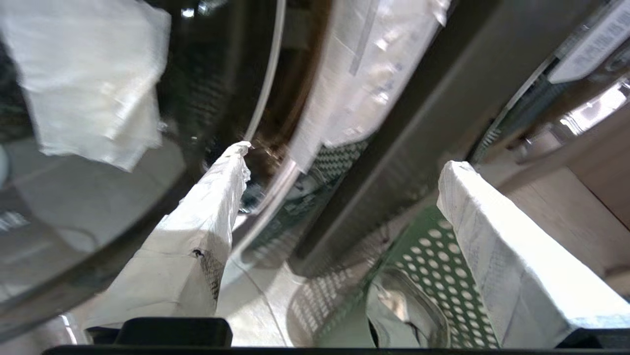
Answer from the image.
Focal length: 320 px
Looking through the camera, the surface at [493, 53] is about 8.5 in away.
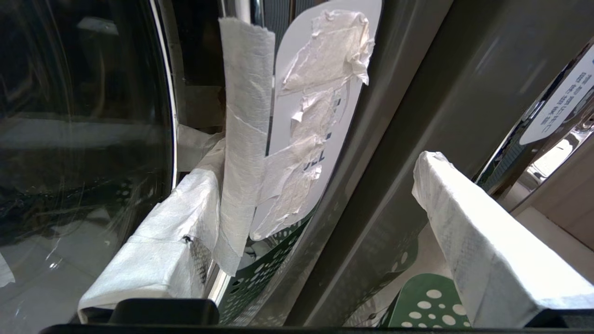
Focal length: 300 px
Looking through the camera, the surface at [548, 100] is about 7.7 in away.
